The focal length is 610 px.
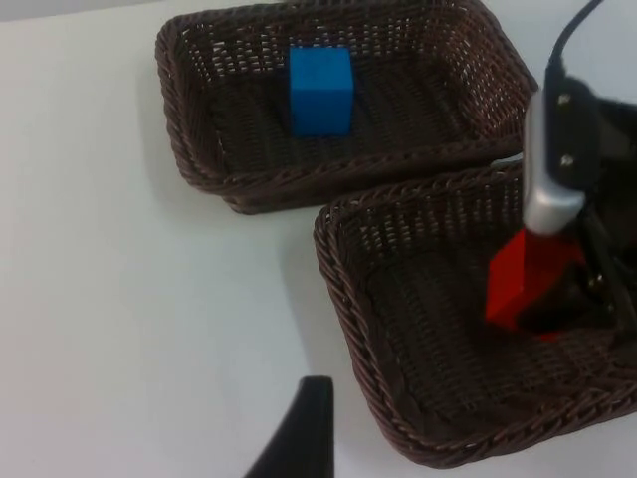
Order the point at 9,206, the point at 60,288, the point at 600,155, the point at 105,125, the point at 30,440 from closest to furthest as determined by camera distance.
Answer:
the point at 600,155 < the point at 30,440 < the point at 60,288 < the point at 9,206 < the point at 105,125

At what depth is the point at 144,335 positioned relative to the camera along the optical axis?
0.43 m

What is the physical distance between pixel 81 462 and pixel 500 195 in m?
0.34

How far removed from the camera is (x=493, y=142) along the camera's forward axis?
0.46 metres

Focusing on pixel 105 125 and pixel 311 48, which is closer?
pixel 311 48

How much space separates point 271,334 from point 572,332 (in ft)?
0.71

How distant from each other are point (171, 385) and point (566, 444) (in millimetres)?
267

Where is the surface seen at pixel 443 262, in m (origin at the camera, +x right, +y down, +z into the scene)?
(0.092, 0.009, 0.466)

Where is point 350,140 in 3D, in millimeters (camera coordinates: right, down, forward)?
(24, -94, 522)

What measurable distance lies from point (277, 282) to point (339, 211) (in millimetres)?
78

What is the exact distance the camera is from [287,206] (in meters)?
0.49

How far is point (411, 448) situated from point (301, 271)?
15.10 inches

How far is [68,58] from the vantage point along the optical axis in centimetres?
57.6

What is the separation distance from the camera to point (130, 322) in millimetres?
437

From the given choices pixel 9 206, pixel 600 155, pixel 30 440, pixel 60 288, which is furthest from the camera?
pixel 9 206

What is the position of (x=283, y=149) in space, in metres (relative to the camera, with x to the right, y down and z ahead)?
(-0.033, -0.084, 0.511)

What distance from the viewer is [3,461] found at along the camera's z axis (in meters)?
0.38

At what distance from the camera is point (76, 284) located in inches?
17.72

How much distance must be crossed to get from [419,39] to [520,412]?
1.170 ft

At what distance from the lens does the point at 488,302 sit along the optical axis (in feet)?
1.45

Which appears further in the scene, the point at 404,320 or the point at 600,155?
the point at 404,320

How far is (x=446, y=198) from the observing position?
451mm
